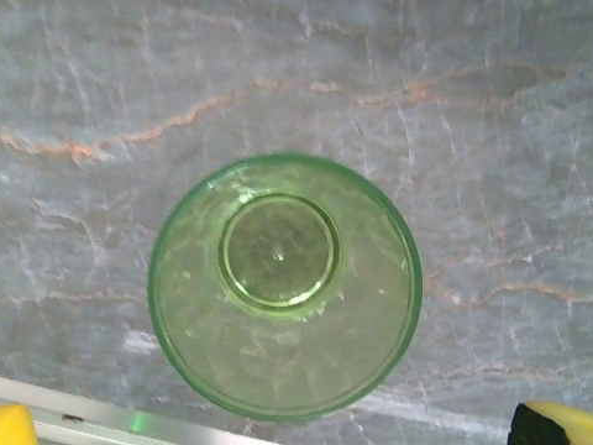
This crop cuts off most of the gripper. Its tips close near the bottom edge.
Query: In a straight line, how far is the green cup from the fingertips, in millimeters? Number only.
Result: 146
